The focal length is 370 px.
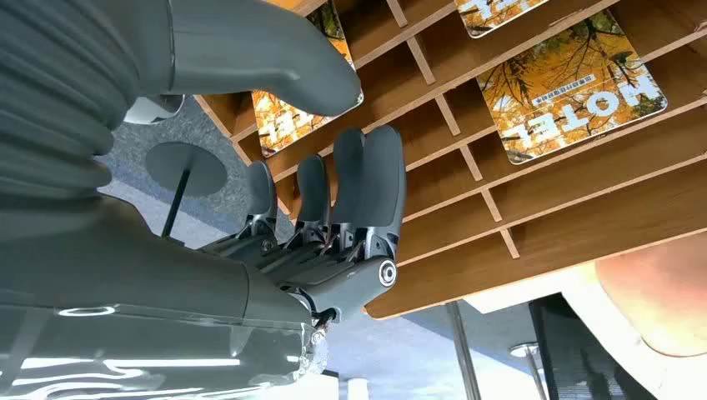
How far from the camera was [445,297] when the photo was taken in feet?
0.548

